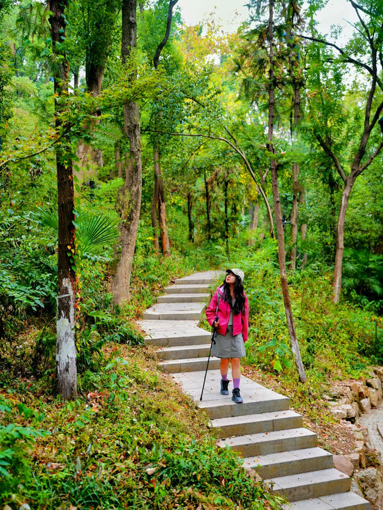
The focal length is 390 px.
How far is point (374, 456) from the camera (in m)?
6.602
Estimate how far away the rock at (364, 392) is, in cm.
885.9
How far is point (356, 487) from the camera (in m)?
5.496
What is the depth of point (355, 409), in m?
8.039
